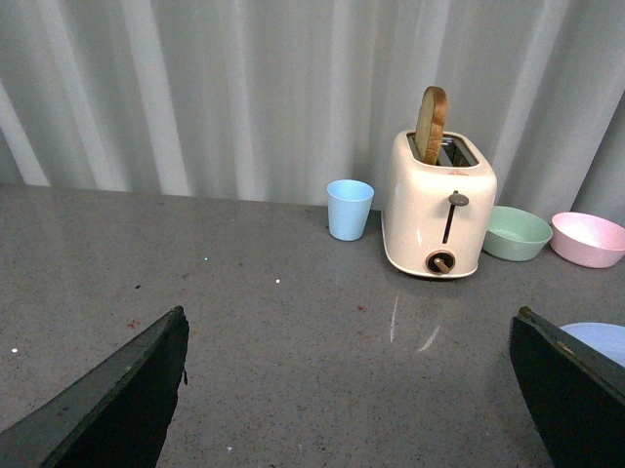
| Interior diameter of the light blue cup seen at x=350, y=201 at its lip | 7.4 centimeters |
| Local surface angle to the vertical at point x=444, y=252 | 11° |
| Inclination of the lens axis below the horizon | 30° |
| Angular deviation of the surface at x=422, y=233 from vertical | 1° |
